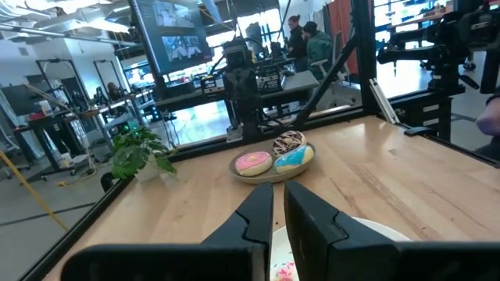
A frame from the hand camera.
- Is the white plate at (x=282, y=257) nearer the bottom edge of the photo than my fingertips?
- Yes.
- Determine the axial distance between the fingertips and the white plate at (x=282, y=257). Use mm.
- About 154 millimeters along the axis.
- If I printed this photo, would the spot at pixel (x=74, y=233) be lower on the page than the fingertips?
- Yes.
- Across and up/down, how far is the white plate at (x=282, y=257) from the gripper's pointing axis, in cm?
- Go 2.8 centimeters to the right and 18.8 centimeters down.
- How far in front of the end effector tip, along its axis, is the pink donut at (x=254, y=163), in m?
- That'd be 0.385 meters.
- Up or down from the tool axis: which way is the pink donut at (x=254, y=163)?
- In gripper coordinates, the vertical direction toward the pink donut at (x=254, y=163) is down.
